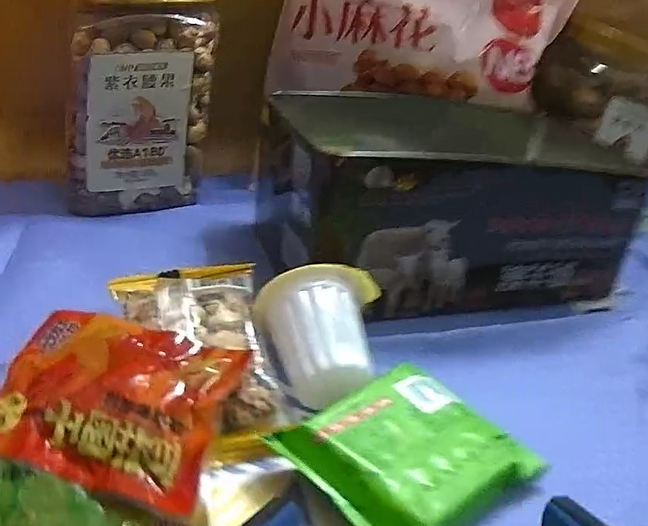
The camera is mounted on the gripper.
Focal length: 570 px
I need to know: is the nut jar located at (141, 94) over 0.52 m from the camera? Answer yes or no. No.
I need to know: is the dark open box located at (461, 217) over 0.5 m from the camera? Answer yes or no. No.
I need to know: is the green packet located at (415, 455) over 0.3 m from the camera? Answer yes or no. No.
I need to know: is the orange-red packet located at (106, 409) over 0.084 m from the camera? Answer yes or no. Yes.
